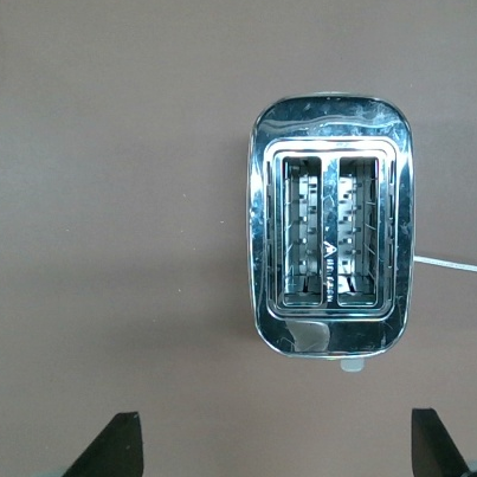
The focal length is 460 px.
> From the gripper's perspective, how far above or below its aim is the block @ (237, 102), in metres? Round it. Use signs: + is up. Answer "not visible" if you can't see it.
not visible
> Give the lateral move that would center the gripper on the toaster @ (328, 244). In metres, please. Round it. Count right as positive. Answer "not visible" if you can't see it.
0.03
